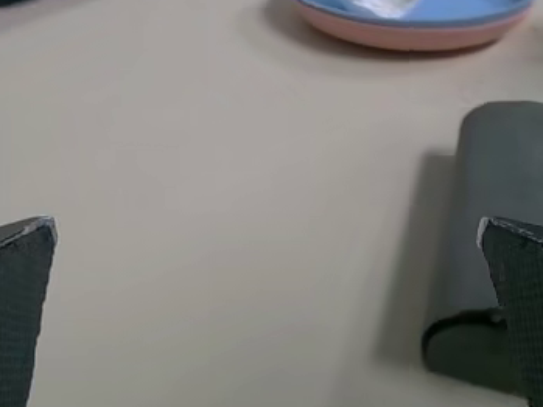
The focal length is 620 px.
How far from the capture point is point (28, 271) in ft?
0.285

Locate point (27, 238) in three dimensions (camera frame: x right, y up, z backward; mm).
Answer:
(-35, -5, -86)

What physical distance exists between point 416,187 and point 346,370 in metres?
0.123

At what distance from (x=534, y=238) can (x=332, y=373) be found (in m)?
0.140

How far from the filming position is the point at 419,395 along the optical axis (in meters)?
0.215

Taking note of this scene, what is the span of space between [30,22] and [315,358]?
42.1cm

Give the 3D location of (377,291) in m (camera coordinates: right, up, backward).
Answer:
(0.042, -0.036, -0.255)

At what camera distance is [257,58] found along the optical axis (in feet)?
1.440

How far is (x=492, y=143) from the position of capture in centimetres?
28.8

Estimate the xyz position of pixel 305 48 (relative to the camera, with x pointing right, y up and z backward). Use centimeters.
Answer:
(2.5, 11.4, -45.2)

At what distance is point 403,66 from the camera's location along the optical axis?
429mm

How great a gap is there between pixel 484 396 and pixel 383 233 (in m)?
0.089

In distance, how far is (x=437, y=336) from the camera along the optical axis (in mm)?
209

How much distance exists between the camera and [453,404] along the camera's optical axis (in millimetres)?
212

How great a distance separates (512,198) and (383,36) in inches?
8.14

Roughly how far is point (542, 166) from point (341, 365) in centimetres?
12.5

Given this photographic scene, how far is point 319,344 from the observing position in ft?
0.759

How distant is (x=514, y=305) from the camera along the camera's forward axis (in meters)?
0.097
